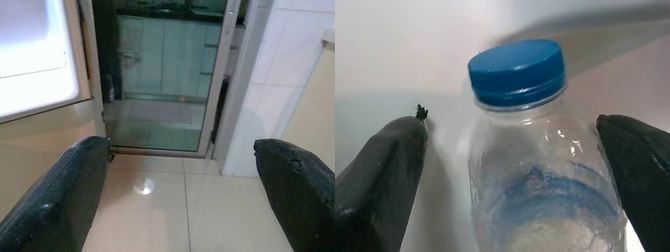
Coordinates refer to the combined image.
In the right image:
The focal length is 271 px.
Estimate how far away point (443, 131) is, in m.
0.106
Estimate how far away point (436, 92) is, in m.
0.104
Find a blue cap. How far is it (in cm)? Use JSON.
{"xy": [518, 72], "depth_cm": 7.0}
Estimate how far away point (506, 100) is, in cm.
7.3
